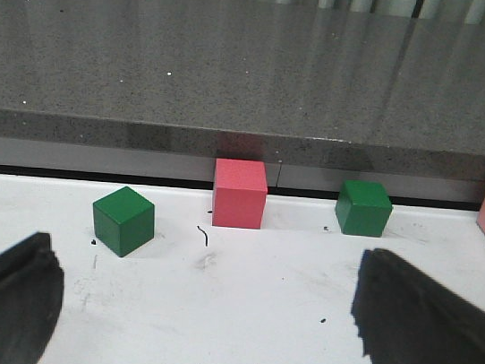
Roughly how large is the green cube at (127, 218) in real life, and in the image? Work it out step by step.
Real size ≈ 7.7 cm
Endpoints: (95, 236), (153, 205)
Size in the image = sqrt((153 - 95)^2 + (236 - 205)^2) = 66 px
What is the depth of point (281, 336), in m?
0.416
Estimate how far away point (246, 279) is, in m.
0.469
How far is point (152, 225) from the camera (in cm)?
49.1
